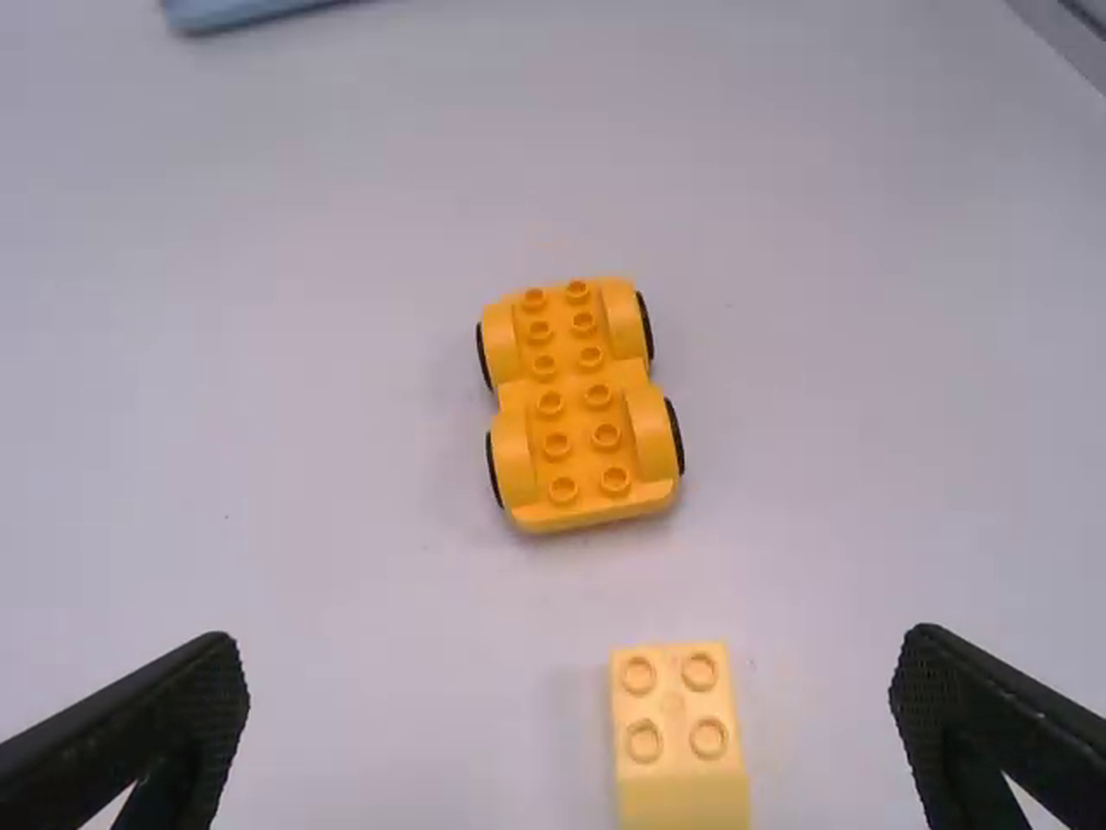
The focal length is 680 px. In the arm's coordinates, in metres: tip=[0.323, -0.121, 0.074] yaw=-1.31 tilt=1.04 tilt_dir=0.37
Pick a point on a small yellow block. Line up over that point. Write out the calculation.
Small yellow block: pixel (681, 742)
Where the gripper would land: (640, 751)
Error right in the picture: about 0.010 m
Error up in the picture: about 0.003 m
Picture right, in the arm's axes = (cos(yaw), sin(yaw)) = (cos(-1.31), sin(-1.31)) = (0.258, -0.966)
Picture up, in the arm's axes = (-sin(yaw), cos(yaw)) = (0.966, 0.258)
Move = error right * picture right + error up * picture up = 0.010 * (0.258, -0.966) + 0.003 * (0.966, 0.258) = (0.005, -0.009) m
Goal = tip + move = (0.323, -0.121) + (0.005, -0.009) = (0.328, -0.130) m
Length of the move = sqrt(0.005^2 + (-0.009)^2) = 0.010 m
Lined up before the move (within 0.02 m)? 0.010 < 0.02, so yes
